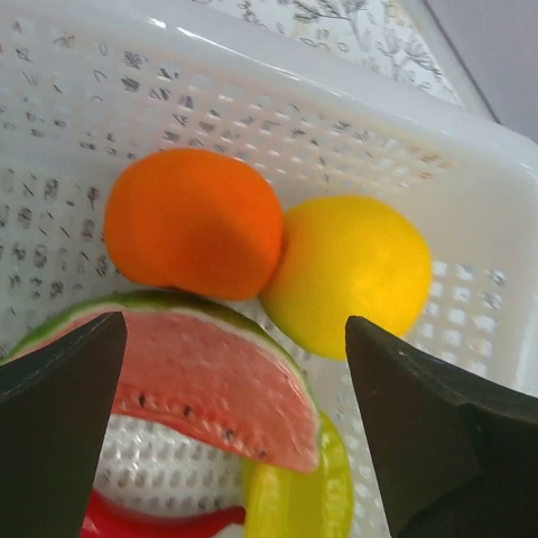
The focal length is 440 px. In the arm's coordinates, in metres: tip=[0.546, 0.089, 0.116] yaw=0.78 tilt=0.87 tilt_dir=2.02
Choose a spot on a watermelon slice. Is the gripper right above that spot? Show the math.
Watermelon slice: pixel (205, 374)
Going straight down, the gripper lands at: (202, 309)
Offset right in the picture: about 0.002 m
Offset up in the picture: about -0.029 m
Picture right, in the arm's axes = (cos(yaw), sin(yaw)) = (cos(0.78), sin(0.78)) = (0.711, 0.703)
Picture up, in the arm's axes = (-sin(yaw), cos(yaw)) = (-0.703, 0.711)
Move = offset right * picture right + offset up * picture up = 0.002 * (0.711, 0.703) + (-0.029) * (-0.703, 0.711) = (0.022, -0.019) m
Goal = tip + move = (0.546, 0.089) + (0.022, -0.019) = (0.568, 0.070) m
Length of the move = sqrt(0.022^2 + (-0.019)^2) = 0.029 m
Lined up (within 0.02 m)? 0.029 >= 0.02, so no
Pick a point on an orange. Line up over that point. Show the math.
Orange: pixel (195, 219)
Going straight down, the gripper lands at: (202, 309)
Offset right in the picture: about -0.009 m
Offset up in the picture: about 0.037 m
Picture right, in the arm's axes = (cos(yaw), sin(yaw)) = (cos(0.78), sin(0.78)) = (0.711, 0.703)
Picture up, in the arm's axes = (-sin(yaw), cos(yaw)) = (-0.703, 0.711)
Move = offset right * picture right + offset up * picture up = -0.009 * (0.711, 0.703) + 0.037 * (-0.703, 0.711) = (-0.032, 0.020) m
Goal = tip + move = (0.546, 0.089) + (-0.032, 0.020) = (0.514, 0.109) m
Length of the move = sqrt((-0.032)^2 + 0.020^2) = 0.038 m
Lined up already (within 0.02 m)? 0.038 >= 0.02, so no
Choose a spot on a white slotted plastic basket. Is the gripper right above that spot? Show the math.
White slotted plastic basket: pixel (24, 101)
Going straight down, the gripper lands at: (202, 309)
Offset right in the picture: about -0.067 m
Offset up in the picture: about 0.082 m
Picture right, in the arm's axes = (cos(yaw), sin(yaw)) = (cos(0.78), sin(0.78)) = (0.711, 0.703)
Picture up, in the arm's axes = (-sin(yaw), cos(yaw)) = (-0.703, 0.711)
Move = offset right * picture right + offset up * picture up = -0.067 * (0.711, 0.703) + 0.082 * (-0.703, 0.711) = (-0.105, 0.011) m
Goal = tip + move = (0.546, 0.089) + (-0.105, 0.011) = (0.441, 0.100) m
Length of the move = sqrt((-0.105)^2 + 0.011^2) = 0.106 m
Lined up (within 0.02 m)? 0.106 >= 0.02, so no
